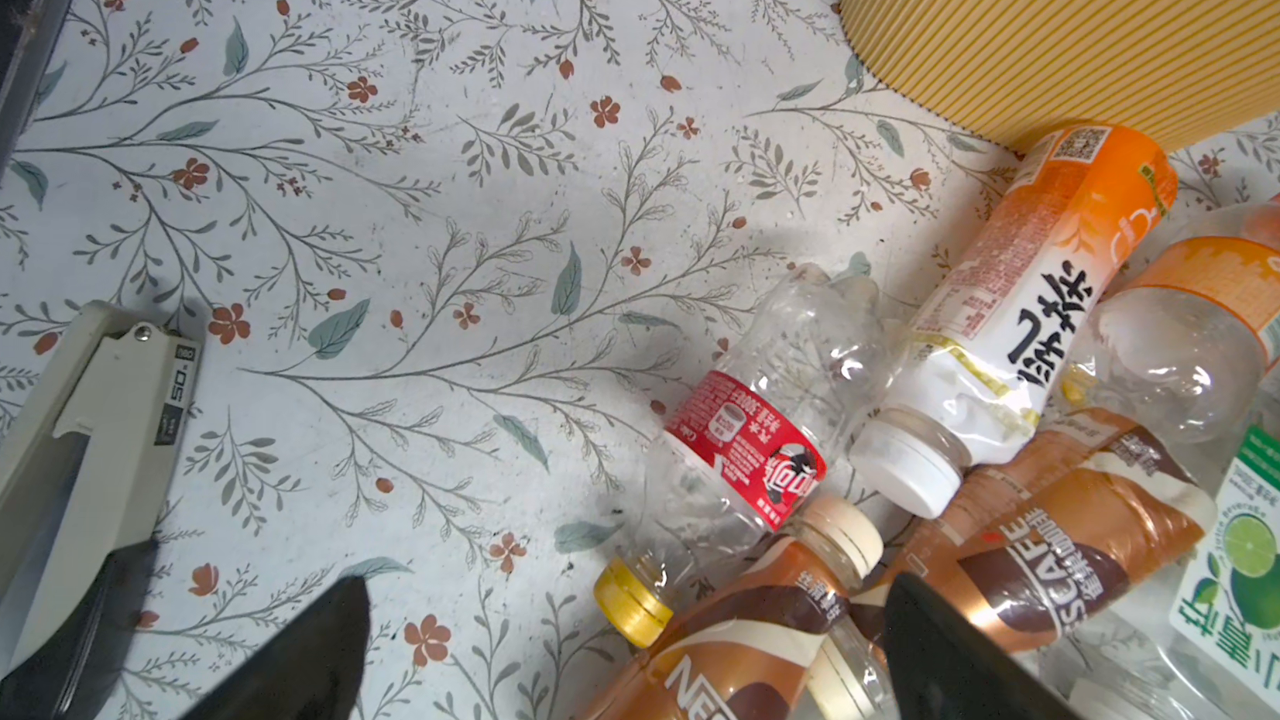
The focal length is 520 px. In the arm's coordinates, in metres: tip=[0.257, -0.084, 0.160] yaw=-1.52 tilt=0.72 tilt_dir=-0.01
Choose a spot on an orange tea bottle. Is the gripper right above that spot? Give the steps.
Orange tea bottle: at (1023, 310)
Spot straight below the gripper: (600, 513)
Gap right in the image ≈ 0.173 m
Gap up in the image ≈ 0.077 m
Image right, in the arm's axes = (cos(yaw), sin(yaw)) = (cos(-1.52), sin(-1.52)) = (0.051, -0.999)
Image up, in the arm's axes = (-sin(yaw), cos(yaw)) = (0.999, 0.051)
Move = gap right × image right + gap up × image up = 0.173 × (0.051, -0.999) + 0.077 × (0.999, 0.051) = (0.086, -0.169) m
New position = tip + move = (0.257, -0.084) + (0.086, -0.169) = (0.343, -0.253) m
Length of the move = √(0.086² + (-0.169)²) = 0.190 m
Lined up (within 0.02 m)? 0.190 ≥ 0.02, so no
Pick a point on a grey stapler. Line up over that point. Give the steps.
Grey stapler: at (41, 511)
Spot straight below the gripper: (600, 513)
Gap right in the image ≈ -0.222 m
Gap up in the image ≈ 0.005 m
Image right, in the arm's axes = (cos(yaw), sin(yaw)) = (cos(-1.52), sin(-1.52)) = (0.051, -0.999)
Image up, in the arm's axes = (-sin(yaw), cos(yaw)) = (0.999, 0.051)
Move = gap right × image right + gap up × image up = -0.222 × (0.051, -0.999) + 0.005 × (0.999, 0.051) = (-0.006, 0.222) m
New position = tip + move = (0.257, -0.084) + (-0.006, 0.222) = (0.251, 0.138) m
Length of the move = √((-0.006)² + 0.222²) = 0.222 m
Lined up before the move (within 0.02 m)? 0.222 ≥ 0.02, so no
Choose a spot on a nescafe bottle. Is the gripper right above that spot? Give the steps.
Nescafe bottle: at (725, 664)
Spot straight below the gripper: (600, 513)
Gap right in the image ≈ 0.043 m
Gap up in the image ≈ -0.043 m
Image right, in the arm's axes = (cos(yaw), sin(yaw)) = (cos(-1.52), sin(-1.52)) = (0.051, -0.999)
Image up, in the arm's axes = (-sin(yaw), cos(yaw)) = (0.999, 0.051)
Move = gap right × image right + gap up × image up = 0.043 × (0.051, -0.999) + (-0.043) × (0.999, 0.051) = (-0.041, -0.045) m
New position = tip + move = (0.257, -0.084) + (-0.041, -0.045) = (0.216, -0.129) m
Length of the move = √((-0.041)² + (-0.045)²) = 0.061 m
Lined up (within 0.02 m)? 0.061 ≥ 0.02, so no
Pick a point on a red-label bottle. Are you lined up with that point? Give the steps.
Red-label bottle: at (749, 437)
Spot straight below the gripper: (600, 513)
Gap right in the image ≈ 0.053 m
Gap up in the image ≈ 0.030 m
Image right, in the arm's axes = (cos(yaw), sin(yaw)) = (cos(-1.52), sin(-1.52)) = (0.051, -0.999)
Image up, in the arm's axes = (-sin(yaw), cos(yaw)) = (0.999, 0.051)
Move = gap right × image right + gap up × image up = 0.053 × (0.051, -0.999) + 0.030 × (0.999, 0.051) = (0.033, -0.051) m
New position = tip + move = (0.257, -0.084) + (0.033, -0.051) = (0.290, -0.135) m
Length of the move = √(0.033² + (-0.051)²) = 0.061 m
Lined up (within 0.02 m)? 0.061 ≥ 0.02, so no
